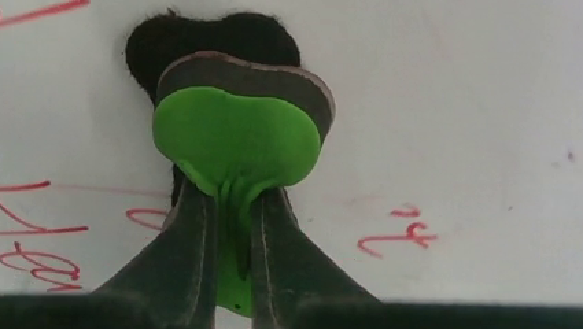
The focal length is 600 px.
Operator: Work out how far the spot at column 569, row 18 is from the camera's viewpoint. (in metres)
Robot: 0.125 metres
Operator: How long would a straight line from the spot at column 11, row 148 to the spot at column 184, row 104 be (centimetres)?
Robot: 7.2 centimetres
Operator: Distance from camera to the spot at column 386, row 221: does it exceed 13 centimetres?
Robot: yes
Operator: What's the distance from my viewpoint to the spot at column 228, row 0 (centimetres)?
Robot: 12.1 centimetres
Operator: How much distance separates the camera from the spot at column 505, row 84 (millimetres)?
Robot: 135 millimetres
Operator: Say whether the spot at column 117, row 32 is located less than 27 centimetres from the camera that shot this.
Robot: yes
